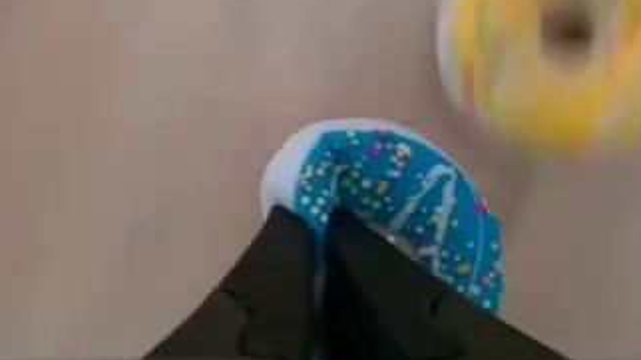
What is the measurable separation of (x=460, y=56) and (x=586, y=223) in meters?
0.048

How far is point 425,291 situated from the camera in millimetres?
77

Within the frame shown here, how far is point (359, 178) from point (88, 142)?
66mm

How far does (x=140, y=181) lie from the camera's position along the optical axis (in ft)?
0.472

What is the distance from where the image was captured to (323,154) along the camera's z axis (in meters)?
0.116

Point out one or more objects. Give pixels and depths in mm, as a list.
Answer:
- small yellow donut (576, 26): 123 mm
- small blue sprinkled donut (413, 207): 120 mm

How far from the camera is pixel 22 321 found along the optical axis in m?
0.146

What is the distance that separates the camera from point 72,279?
0.477 ft

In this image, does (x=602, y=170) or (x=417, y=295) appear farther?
(x=602, y=170)

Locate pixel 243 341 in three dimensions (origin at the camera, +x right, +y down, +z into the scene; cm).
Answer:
(-0.8, 1.6, 6.4)

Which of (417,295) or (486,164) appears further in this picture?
(486,164)

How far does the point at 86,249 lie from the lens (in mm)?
145

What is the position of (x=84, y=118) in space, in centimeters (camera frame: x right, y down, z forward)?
(-5.4, -1.4, 14.3)

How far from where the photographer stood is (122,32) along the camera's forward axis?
5.58 inches

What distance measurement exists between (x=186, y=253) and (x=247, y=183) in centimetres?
2.1

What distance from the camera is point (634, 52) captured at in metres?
0.123

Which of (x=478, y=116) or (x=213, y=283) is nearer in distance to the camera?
(x=478, y=116)

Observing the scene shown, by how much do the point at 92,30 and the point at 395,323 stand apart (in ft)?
0.347
